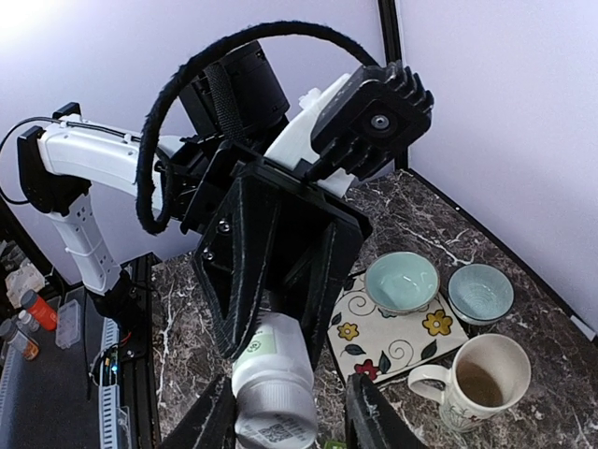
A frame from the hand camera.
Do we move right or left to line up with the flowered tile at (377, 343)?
Right
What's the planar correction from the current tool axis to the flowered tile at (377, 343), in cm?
Right: 13.4 centimeters, down: 28.0 centimeters
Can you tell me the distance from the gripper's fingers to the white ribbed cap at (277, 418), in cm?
Approx. 1.4 centimeters
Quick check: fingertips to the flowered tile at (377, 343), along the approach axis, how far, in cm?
Approx. 27.9 centimeters
